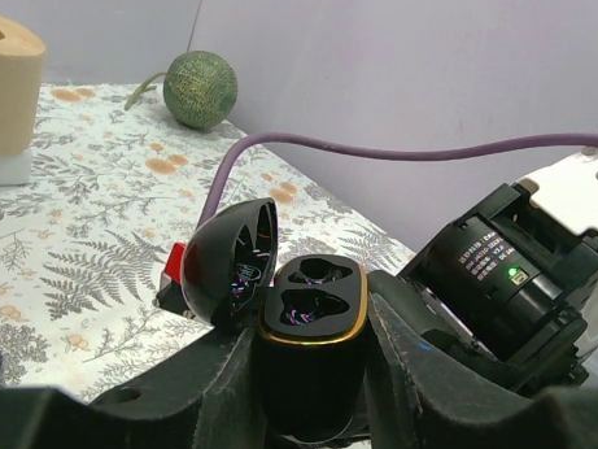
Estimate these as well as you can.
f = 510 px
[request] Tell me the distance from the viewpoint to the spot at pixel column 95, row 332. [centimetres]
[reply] Approx. 44.3 centimetres
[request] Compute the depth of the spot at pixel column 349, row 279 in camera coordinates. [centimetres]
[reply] Approx. 13.0 centimetres
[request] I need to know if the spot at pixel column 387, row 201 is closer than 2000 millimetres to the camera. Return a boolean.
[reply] True
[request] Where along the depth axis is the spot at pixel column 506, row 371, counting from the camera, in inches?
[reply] Approx. 9.3 inches
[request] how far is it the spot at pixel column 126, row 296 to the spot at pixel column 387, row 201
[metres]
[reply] Approx. 0.501 metres
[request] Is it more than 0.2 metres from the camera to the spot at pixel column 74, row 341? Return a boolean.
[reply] True
